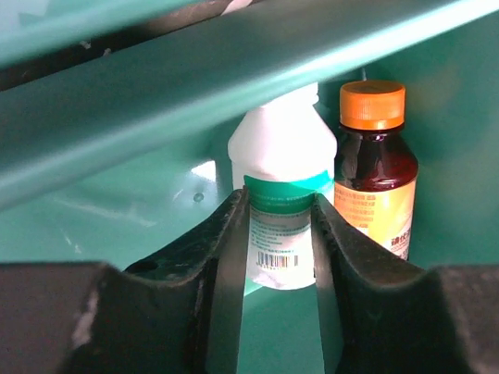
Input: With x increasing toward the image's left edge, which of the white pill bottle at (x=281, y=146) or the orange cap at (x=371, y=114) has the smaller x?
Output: the orange cap
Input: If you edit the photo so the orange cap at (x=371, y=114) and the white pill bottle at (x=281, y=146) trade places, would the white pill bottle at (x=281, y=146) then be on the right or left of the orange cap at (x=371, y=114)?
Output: right
